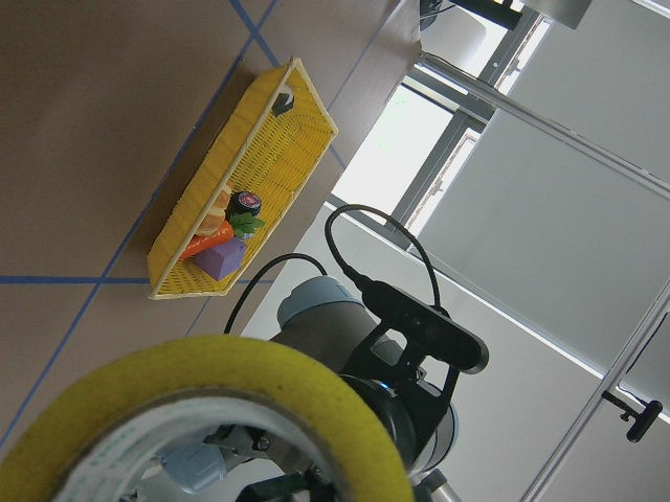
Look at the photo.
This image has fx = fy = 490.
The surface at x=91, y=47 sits 0.44 m from the camera.
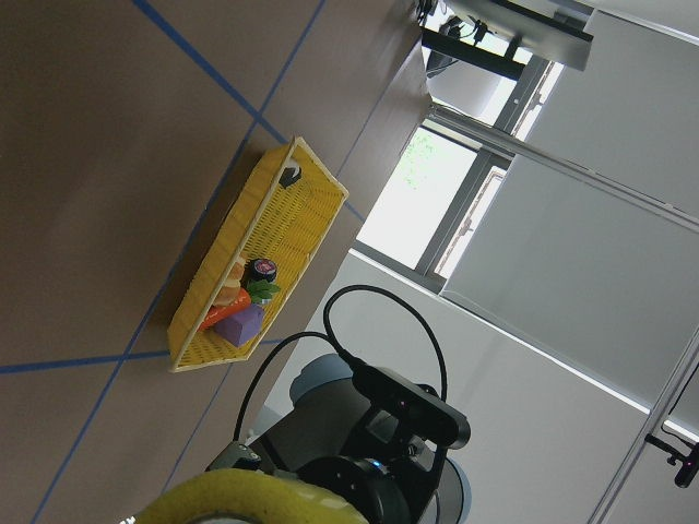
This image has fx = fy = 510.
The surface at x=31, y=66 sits 0.40 m from the camera.
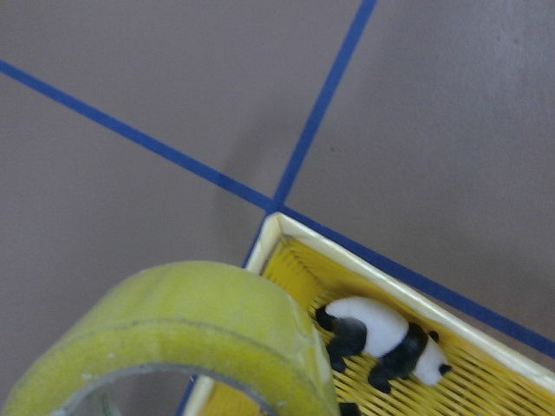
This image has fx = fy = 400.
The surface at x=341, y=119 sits 0.30 m from the camera.
